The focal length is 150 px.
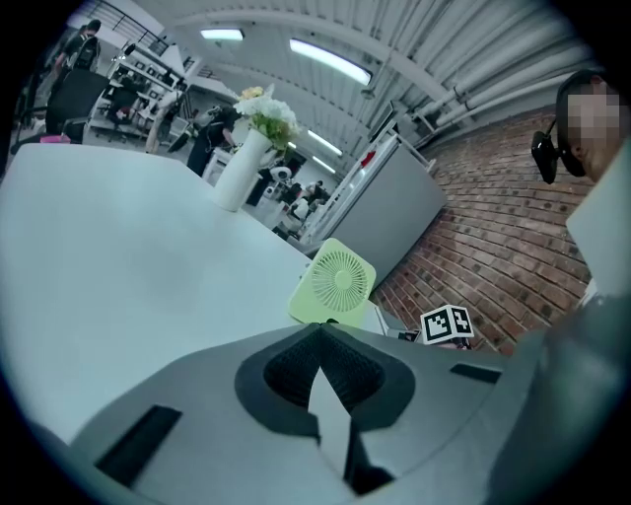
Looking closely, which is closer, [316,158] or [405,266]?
[405,266]

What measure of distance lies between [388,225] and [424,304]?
0.498 metres

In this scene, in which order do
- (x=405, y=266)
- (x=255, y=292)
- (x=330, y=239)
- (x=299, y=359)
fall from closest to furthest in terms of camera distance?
1. (x=299, y=359)
2. (x=255, y=292)
3. (x=330, y=239)
4. (x=405, y=266)

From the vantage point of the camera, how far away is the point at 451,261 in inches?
25.17

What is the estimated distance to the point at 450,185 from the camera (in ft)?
2.974

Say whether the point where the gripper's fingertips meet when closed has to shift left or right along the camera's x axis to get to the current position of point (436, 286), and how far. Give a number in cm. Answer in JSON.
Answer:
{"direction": "right", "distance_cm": 61.3}

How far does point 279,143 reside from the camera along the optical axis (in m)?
0.387

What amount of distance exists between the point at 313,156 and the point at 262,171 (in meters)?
1.777

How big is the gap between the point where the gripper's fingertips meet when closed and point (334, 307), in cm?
14.7

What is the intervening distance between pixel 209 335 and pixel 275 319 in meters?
0.098

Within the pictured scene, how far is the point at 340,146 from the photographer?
384.1cm

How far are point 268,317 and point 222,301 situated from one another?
70 mm

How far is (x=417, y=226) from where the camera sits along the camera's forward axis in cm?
86.2

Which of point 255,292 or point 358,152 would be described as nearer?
point 255,292

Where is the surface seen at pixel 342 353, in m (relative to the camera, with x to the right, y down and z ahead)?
(0.015, 0.063, 0.080)

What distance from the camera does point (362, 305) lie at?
269 millimetres

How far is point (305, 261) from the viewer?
457 mm

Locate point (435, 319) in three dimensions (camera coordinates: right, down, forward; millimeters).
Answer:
(231, 134, 233)

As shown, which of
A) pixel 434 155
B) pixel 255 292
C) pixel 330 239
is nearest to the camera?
pixel 255 292

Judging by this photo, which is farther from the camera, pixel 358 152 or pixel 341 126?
pixel 358 152

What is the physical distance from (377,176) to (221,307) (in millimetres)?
922

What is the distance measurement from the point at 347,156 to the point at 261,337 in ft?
15.388

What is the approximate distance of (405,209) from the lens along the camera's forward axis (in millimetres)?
830

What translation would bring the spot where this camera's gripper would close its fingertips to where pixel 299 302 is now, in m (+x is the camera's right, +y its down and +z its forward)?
(-0.038, 0.030, 0.122)

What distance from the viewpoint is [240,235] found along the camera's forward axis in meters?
0.341

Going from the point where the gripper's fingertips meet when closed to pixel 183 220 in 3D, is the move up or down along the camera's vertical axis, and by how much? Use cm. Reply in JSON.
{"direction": "up", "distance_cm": 11.5}

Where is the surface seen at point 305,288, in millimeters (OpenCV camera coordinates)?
(-21, 62, 242)
